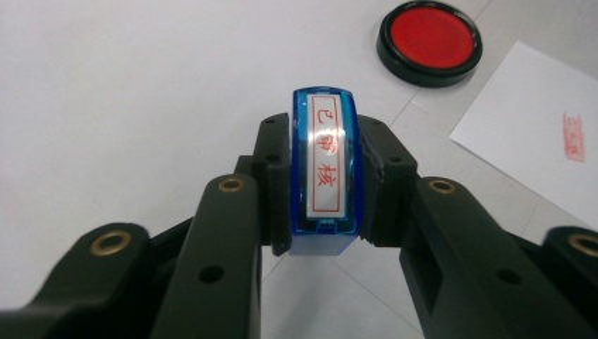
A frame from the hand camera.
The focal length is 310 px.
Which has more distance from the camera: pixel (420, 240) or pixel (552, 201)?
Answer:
Pixel (552, 201) is more distant.
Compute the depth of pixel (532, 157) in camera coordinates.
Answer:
0.182 metres.
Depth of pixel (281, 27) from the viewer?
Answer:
Pixel (281, 27) sits about 0.224 metres away.
